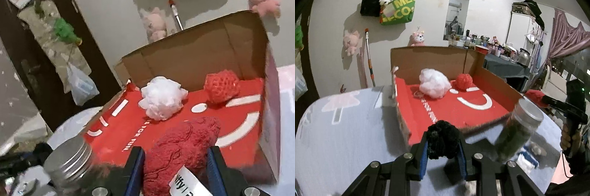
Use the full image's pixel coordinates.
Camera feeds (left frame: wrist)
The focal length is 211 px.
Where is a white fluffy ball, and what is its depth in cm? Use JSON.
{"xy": [162, 97], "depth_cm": 40.2}
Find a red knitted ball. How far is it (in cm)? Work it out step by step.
Pixel: (221, 87)
Edge pixels: (218, 72), (225, 101)
Size in the image = sqrt((225 - 218)^2 + (101 - 72)^2) = 30 px
Actual size: about 5.4 cm
Distance = focal length * actual size / size in the image = 211 * 5.4 / 30 = 38.0 cm
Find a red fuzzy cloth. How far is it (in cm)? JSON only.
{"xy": [181, 157], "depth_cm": 10.7}
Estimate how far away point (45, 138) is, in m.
1.186
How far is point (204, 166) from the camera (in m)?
0.111
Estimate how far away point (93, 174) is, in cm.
18.3
